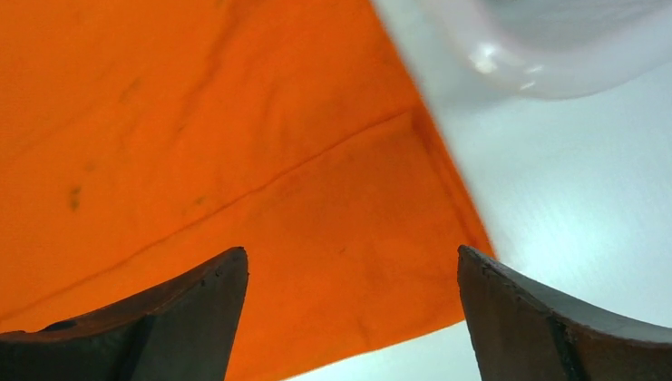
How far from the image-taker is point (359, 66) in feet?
0.723

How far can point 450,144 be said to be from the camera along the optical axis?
0.721 ft

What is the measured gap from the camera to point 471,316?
0.423 feet

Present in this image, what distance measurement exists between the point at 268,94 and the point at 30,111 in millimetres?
162

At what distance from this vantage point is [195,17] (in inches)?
9.14

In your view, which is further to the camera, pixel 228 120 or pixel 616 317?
pixel 228 120

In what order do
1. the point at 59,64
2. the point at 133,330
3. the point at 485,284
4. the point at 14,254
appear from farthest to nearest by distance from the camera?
the point at 14,254 → the point at 59,64 → the point at 485,284 → the point at 133,330

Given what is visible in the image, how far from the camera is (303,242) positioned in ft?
0.808

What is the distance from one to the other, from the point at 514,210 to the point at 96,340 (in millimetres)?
209

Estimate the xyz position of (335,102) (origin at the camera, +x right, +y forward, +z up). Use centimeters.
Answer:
(0.0, 22.7, 5.1)

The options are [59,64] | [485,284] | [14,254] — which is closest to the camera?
[485,284]

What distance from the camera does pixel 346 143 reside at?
230 mm

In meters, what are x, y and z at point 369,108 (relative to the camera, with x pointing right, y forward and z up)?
(0.019, 0.224, 0.047)

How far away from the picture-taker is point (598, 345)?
0.199ft

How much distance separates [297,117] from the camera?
0.232 meters

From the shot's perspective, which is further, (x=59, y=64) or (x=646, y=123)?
(x=59, y=64)

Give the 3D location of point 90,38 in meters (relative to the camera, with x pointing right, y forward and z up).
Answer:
(-0.150, 0.246, 0.093)

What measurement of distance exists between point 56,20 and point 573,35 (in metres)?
0.300

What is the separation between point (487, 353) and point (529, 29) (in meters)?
0.169

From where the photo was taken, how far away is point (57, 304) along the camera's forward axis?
29.1 cm

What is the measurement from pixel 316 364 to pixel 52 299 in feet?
0.646

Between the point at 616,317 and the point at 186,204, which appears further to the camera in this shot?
the point at 186,204
